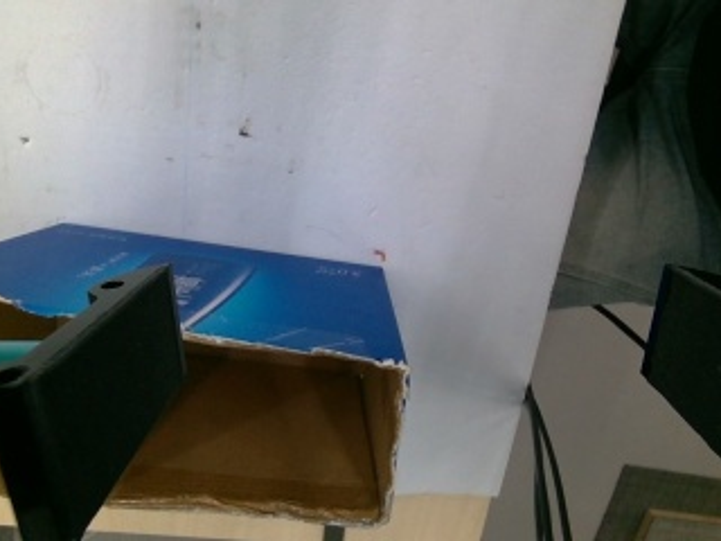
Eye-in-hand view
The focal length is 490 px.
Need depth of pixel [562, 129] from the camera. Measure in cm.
36.3 cm.
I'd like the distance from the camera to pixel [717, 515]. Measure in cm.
129.2 cm.
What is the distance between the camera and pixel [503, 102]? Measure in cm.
35.6 cm.
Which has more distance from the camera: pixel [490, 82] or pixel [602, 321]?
Pixel [602, 321].
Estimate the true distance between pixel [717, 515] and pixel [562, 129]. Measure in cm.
145.1 cm.
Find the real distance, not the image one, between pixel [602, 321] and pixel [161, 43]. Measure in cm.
106.5 cm.
